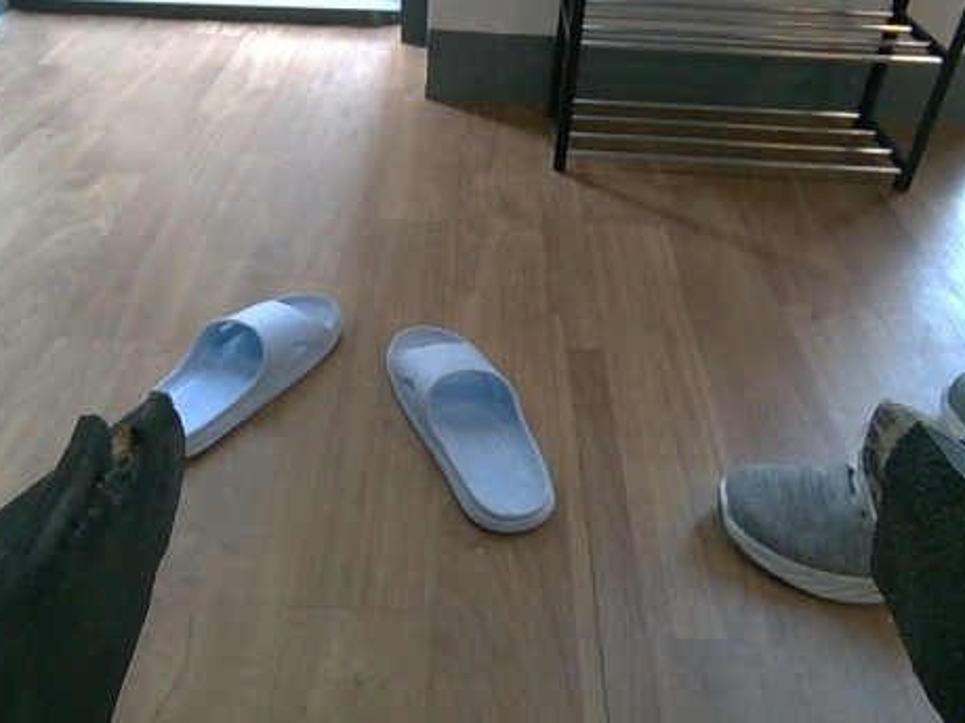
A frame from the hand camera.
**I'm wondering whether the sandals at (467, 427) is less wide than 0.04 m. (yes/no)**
no

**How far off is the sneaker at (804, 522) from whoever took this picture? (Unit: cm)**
Its depth is about 64.4 cm.

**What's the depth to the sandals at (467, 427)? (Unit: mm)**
Roughly 735 mm from the viewpoint.

